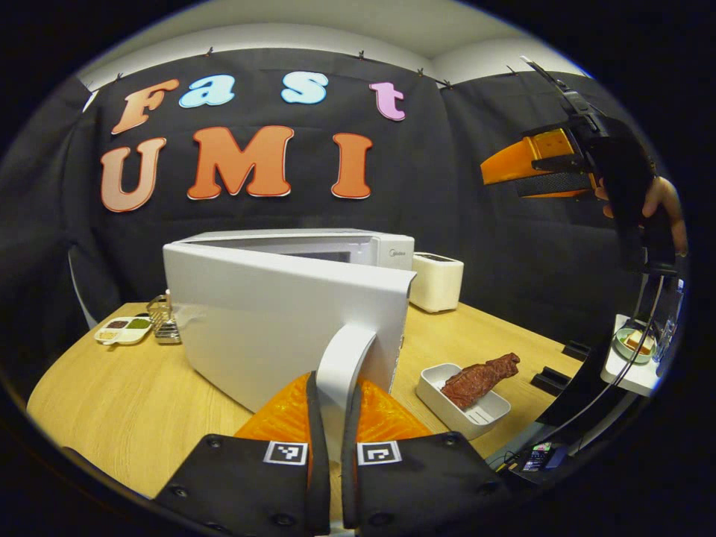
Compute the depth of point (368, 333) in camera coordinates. 13.0 centimetres.
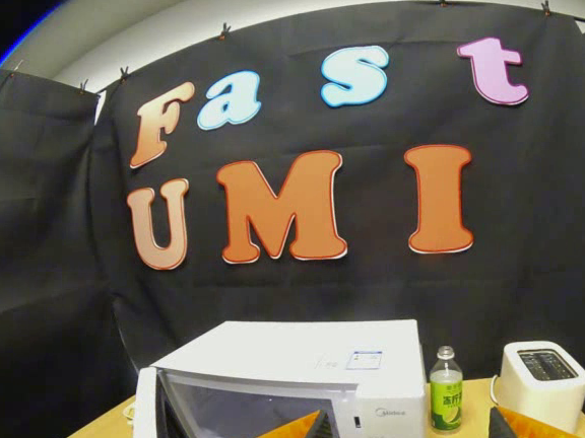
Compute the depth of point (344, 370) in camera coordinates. 37.5 centimetres.
